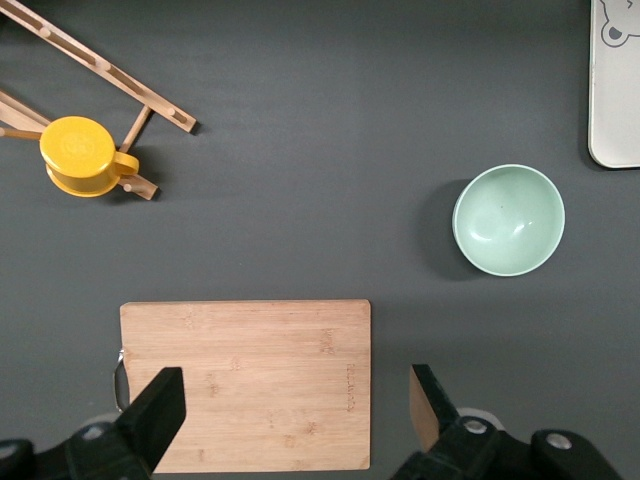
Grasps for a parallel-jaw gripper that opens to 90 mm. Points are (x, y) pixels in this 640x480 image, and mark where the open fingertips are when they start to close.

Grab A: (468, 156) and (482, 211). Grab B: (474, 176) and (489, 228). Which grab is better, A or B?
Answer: A

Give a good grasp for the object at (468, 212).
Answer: [[495, 221], [554, 178]]

